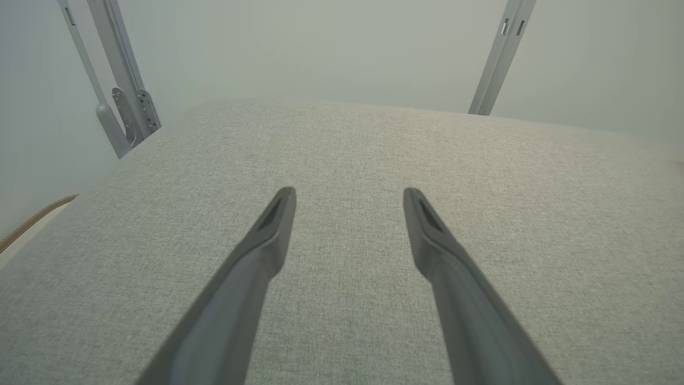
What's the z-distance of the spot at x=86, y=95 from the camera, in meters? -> 0.598 meters
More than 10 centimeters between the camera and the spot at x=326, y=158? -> yes
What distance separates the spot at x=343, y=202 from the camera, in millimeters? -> 252 millimeters
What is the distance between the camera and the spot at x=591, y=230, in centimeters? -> 24.4 centimeters
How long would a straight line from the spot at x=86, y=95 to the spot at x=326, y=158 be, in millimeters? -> 685 millimeters
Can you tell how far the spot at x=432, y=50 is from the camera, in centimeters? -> 67.3 centimeters
